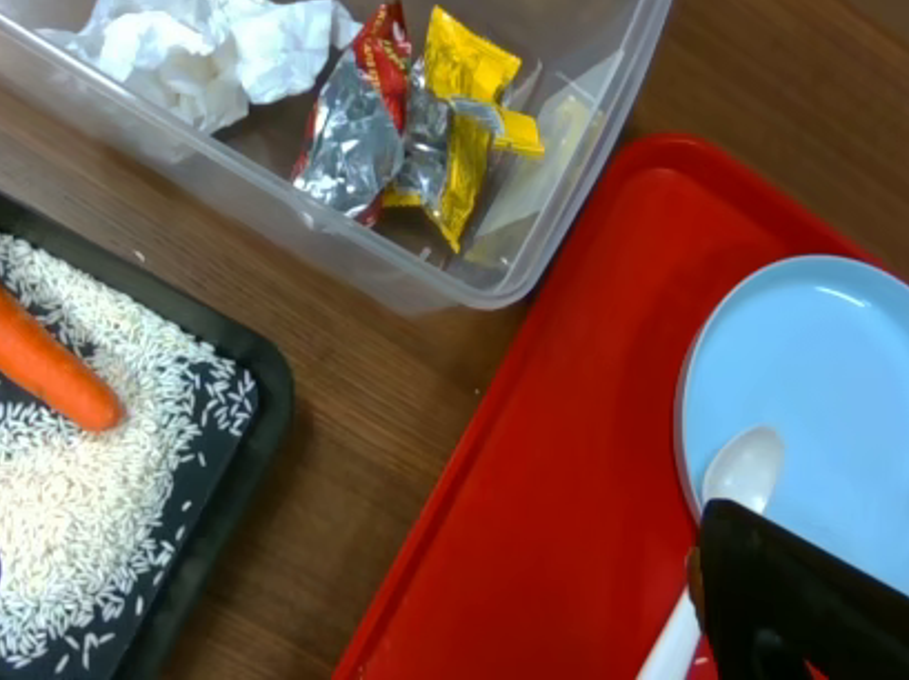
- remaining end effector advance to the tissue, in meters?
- 0.226 m
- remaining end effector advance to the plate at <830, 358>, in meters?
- 0.249 m
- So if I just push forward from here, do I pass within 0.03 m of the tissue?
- Nope
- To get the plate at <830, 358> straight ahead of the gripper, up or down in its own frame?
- Down
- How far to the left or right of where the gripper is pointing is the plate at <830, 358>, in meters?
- Right 0.252 m
